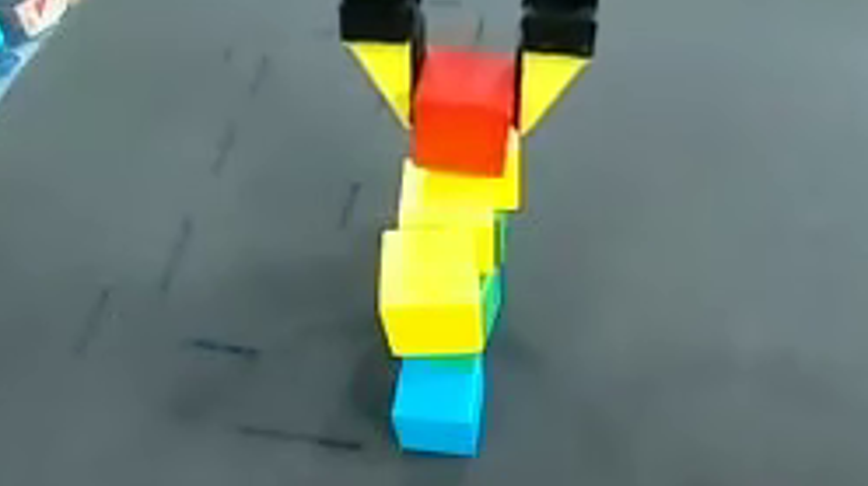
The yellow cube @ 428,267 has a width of 3.0 centimeters.
